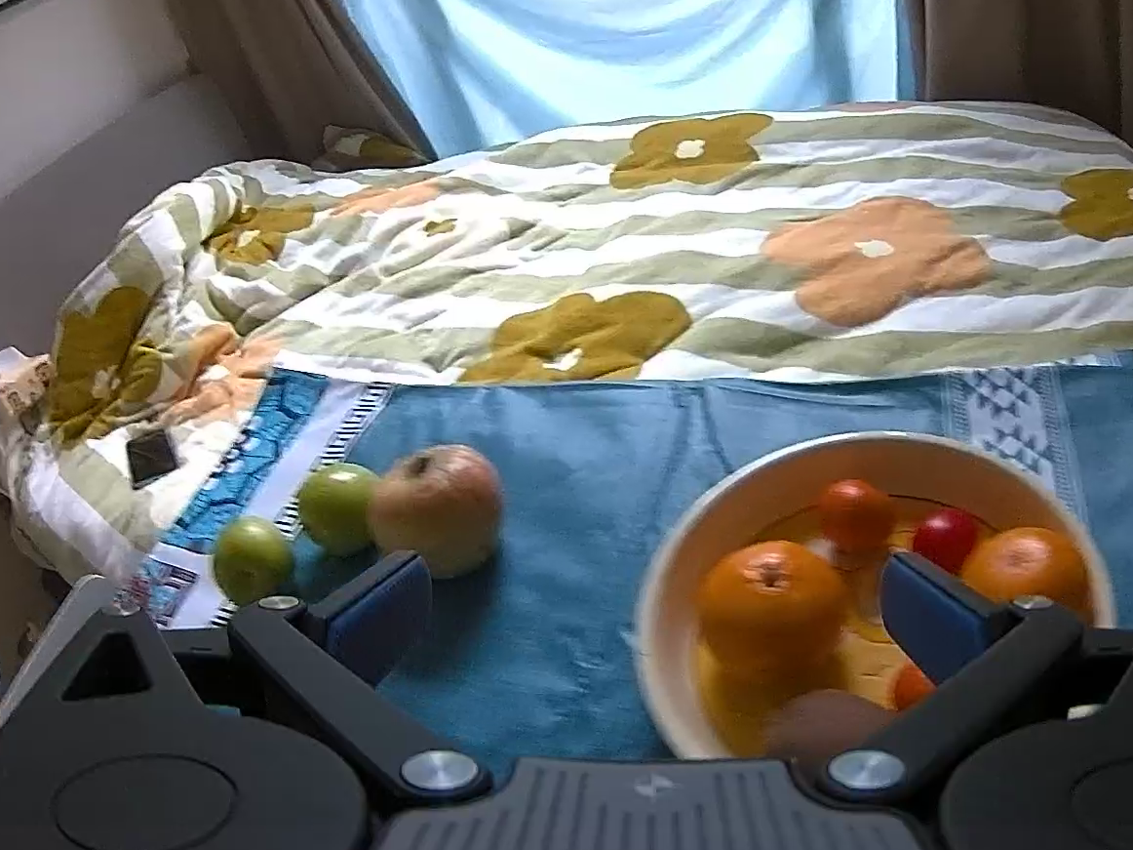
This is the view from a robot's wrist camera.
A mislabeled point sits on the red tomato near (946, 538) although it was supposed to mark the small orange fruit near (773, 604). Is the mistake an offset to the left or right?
Right.
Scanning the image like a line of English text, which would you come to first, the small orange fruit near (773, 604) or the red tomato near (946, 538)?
The small orange fruit.
